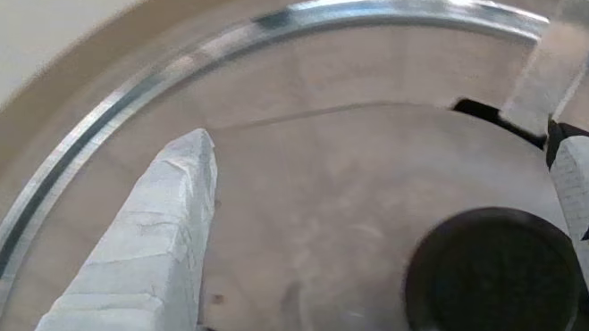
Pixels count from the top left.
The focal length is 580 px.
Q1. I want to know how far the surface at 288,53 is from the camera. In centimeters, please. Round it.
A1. Maybe 20 centimeters.

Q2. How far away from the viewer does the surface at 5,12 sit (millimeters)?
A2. About 244 millimeters.

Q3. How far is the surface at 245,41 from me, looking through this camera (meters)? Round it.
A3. The camera is 0.20 meters from the surface at 245,41.

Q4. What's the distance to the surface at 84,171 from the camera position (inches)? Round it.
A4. The depth is 7 inches.

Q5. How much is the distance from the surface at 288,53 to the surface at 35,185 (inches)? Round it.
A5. Somewhere around 4 inches.

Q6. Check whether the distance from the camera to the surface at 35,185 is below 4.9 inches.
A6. No

